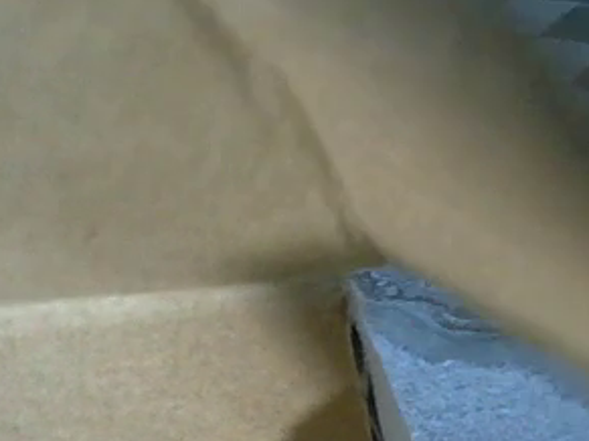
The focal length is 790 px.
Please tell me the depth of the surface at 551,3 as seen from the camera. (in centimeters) 40.5cm.
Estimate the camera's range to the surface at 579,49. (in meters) 0.356m.
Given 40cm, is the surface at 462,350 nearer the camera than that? Yes.
